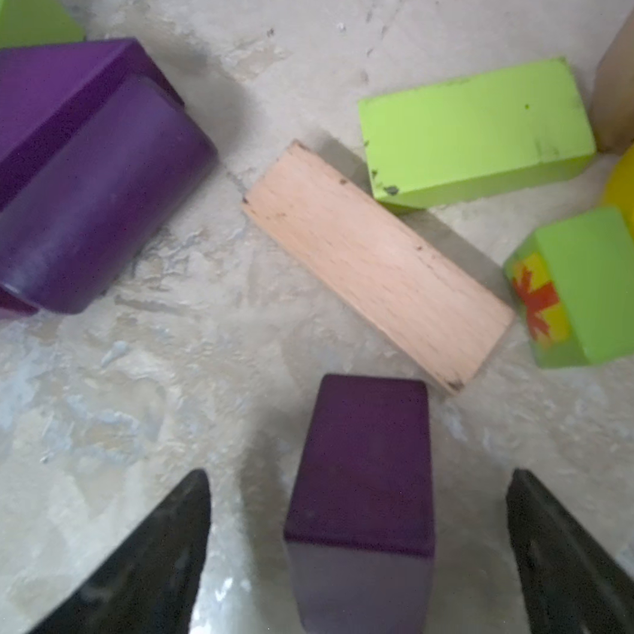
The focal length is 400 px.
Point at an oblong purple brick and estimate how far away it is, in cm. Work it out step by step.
Location: (360, 512)
Edge pixels: (290, 504), (433, 504)
Span in pixels = 433 − 290 = 143 px
True span ≈ 2.9 cm
Distance = focal length × true span / span in pixels = 400 × 2.9 / 143 = 8.1 cm
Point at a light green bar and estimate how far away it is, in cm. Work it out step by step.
Location: (472, 133)
Edge pixels: (365, 161), (586, 112)
Span in pixels = √((586 − 365)² + (161 − 112)²) = 226 px
True span ≈ 6.0 cm
Distance = focal length × true span / span in pixels = 400 × 6.0 / 226 = 10.6 cm
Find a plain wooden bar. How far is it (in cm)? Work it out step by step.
Location: (376, 263)
Edge pixels: (263, 177), (488, 355)
Span in pixels = √((488 − 263)² + (355 − 177)²) = 287 px
True span ≈ 7.4 cm
Distance = focal length × true span / span in pixels = 400 × 7.4 / 287 = 10.3 cm
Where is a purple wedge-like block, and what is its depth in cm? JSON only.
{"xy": [53, 95], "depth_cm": 10.7}
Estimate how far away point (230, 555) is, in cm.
10.5
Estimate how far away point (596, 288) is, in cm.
8.5
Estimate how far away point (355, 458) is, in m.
0.090
